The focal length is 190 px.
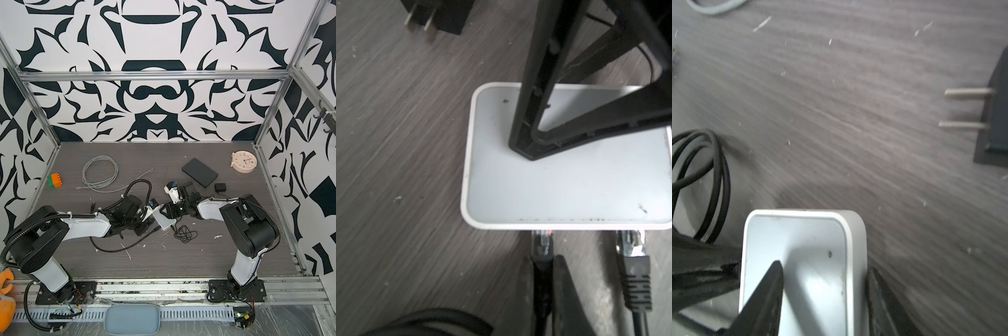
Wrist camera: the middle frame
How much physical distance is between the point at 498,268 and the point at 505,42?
0.135 meters

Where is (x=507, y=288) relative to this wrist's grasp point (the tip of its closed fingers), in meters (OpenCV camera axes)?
(-0.016, 0.012, 0.008)

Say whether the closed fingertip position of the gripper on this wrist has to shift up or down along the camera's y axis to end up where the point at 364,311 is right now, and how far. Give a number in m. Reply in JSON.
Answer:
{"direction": "down", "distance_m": 0.019}

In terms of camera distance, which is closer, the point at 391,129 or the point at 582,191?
the point at 582,191

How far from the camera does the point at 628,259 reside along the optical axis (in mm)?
83

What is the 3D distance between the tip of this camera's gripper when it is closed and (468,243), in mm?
41

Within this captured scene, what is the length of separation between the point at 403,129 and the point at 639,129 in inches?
5.10

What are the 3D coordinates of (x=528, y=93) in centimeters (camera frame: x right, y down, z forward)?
(0.9, -2.4, 6.3)

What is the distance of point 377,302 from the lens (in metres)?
0.112

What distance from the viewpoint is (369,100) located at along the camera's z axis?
138 mm

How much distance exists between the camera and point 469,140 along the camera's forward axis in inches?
3.93

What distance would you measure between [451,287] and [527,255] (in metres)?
0.044

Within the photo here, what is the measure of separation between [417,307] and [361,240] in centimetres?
4.5

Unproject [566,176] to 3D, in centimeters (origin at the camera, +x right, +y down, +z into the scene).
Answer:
(3.2, 0.4, 9.1)

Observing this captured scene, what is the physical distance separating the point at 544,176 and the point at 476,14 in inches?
4.94

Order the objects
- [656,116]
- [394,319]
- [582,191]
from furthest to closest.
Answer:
[394,319] > [582,191] > [656,116]

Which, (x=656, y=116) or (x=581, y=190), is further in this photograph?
(x=581, y=190)

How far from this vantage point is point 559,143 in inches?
3.23

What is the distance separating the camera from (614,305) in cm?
9.1

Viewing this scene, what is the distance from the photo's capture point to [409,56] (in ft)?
0.460

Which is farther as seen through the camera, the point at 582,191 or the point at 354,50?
the point at 354,50

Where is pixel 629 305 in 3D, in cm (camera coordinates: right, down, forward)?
(5.9, 6.1, 8.1)

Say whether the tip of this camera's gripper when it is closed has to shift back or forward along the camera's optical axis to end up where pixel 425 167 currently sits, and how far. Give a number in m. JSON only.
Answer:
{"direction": "forward", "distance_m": 0.029}

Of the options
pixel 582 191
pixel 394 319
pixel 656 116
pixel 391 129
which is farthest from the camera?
pixel 391 129

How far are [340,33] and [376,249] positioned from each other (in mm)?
138

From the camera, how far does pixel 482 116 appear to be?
0.334ft

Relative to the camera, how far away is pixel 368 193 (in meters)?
0.125
